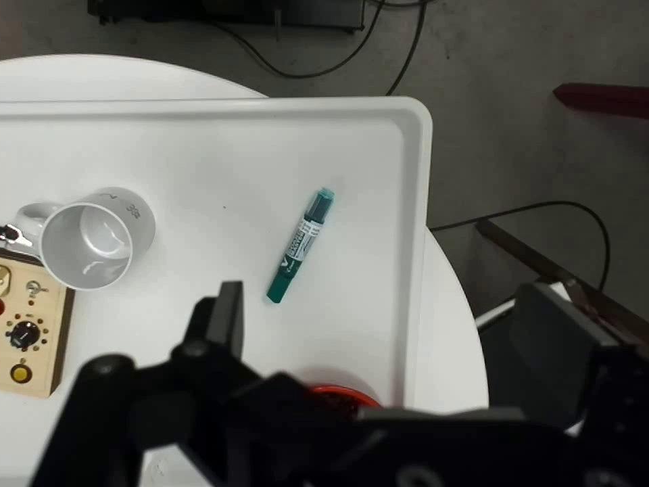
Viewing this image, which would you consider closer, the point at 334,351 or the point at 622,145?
the point at 334,351

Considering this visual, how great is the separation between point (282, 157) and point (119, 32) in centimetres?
93.7

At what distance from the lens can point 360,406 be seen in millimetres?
553

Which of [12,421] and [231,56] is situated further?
[231,56]

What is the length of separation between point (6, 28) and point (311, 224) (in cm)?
113.1

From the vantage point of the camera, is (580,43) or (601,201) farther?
(601,201)

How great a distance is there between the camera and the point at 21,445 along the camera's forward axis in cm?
55.6

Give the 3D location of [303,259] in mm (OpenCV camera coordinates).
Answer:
(-23, 17, 536)

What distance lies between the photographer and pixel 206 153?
0.508 m

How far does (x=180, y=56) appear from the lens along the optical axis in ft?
4.037

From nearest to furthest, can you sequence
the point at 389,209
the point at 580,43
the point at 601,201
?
the point at 389,209 < the point at 580,43 < the point at 601,201

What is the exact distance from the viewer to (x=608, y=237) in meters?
1.490

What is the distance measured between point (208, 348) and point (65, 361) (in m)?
0.516

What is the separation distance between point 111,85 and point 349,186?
0.867ft

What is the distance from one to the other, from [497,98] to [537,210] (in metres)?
0.335

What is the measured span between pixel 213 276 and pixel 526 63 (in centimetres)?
114.7

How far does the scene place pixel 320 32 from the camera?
1.263m

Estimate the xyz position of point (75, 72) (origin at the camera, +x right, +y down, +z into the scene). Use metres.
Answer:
(-0.249, -0.171, 0.476)

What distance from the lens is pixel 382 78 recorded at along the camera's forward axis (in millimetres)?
1301

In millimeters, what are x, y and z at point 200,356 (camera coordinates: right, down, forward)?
(-28, 26, 111)

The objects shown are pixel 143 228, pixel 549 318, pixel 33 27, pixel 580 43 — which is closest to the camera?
pixel 549 318

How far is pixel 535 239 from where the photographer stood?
1.464 m

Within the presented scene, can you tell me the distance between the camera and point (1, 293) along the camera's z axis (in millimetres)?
481
